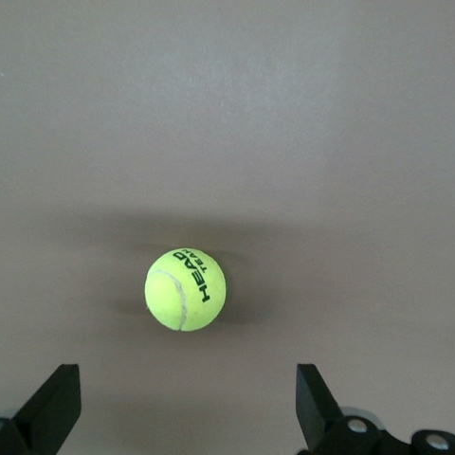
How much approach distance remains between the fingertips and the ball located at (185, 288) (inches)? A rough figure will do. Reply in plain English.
The approach-axis offset between the TCP and the ball located at (185, 288) is 5 in.
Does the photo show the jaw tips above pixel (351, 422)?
Yes.
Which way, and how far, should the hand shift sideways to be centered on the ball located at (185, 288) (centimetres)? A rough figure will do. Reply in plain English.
Lining my fingers up with the ball located at (185, 288) takes a sideways move of 1 cm to the left.
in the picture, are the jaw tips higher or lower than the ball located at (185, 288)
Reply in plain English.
In the picture, the jaw tips appear lower than the ball located at (185, 288).
